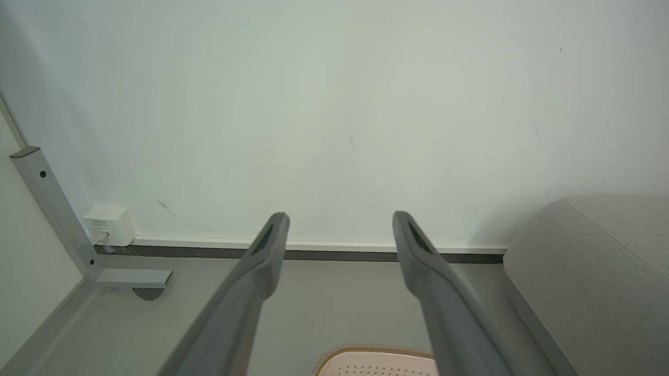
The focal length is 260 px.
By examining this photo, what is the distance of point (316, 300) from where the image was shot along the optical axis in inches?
25.98

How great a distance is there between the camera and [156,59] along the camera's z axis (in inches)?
19.02

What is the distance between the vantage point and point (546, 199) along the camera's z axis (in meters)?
0.689

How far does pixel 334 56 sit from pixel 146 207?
597mm

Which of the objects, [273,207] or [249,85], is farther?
[273,207]

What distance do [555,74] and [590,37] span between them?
3.49 inches

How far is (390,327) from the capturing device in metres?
0.606

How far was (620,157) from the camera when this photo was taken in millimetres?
625

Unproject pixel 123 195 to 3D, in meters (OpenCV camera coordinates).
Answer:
(-0.537, -0.012, 0.634)

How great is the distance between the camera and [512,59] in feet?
1.653

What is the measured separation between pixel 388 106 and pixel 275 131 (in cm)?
25.1

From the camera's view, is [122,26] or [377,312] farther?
[377,312]

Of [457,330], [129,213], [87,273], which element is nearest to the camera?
[457,330]

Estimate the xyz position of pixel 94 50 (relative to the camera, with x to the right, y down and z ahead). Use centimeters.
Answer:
(-46.6, -29.0, 46.9)

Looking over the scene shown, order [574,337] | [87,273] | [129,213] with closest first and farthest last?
[574,337] < [87,273] < [129,213]

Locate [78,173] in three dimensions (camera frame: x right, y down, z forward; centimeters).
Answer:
(-62.6, -6.4, 59.8)

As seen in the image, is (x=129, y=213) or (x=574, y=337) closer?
(x=574, y=337)

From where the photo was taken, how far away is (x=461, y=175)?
2.107ft

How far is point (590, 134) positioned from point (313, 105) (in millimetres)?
666

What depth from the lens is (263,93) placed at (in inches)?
20.67

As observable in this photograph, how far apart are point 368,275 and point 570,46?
0.700 m

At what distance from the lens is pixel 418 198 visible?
0.675 meters

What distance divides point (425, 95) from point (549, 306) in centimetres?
50.6
